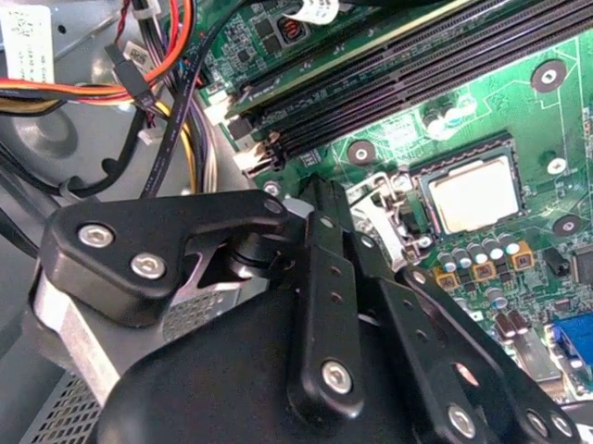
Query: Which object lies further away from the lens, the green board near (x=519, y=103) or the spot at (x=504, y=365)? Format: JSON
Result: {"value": "green board near (x=519, y=103)"}
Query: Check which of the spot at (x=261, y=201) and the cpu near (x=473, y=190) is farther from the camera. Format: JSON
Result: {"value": "cpu near (x=473, y=190)"}
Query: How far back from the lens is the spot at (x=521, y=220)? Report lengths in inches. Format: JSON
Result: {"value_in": 6.9}
